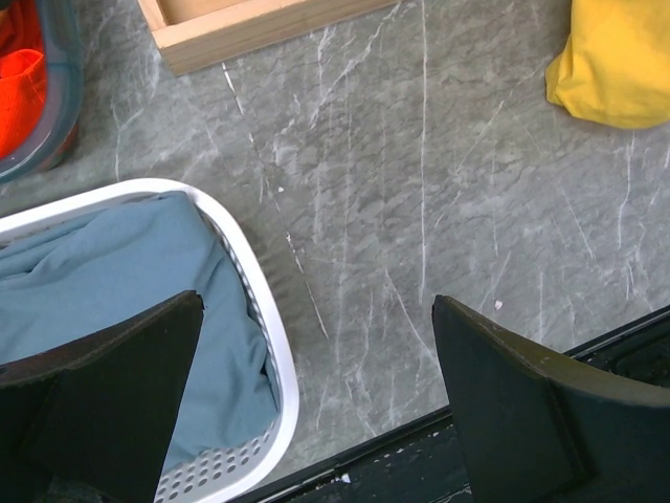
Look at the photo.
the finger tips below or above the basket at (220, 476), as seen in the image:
Above.
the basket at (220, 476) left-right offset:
8.0 centimeters to the left.
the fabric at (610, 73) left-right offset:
25.2 centimeters to the right.
